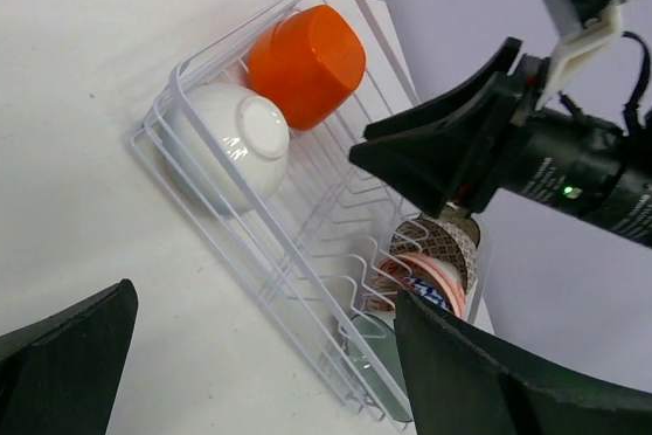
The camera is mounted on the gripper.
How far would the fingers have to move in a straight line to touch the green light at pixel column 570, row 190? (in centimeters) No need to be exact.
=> approximately 23 cm
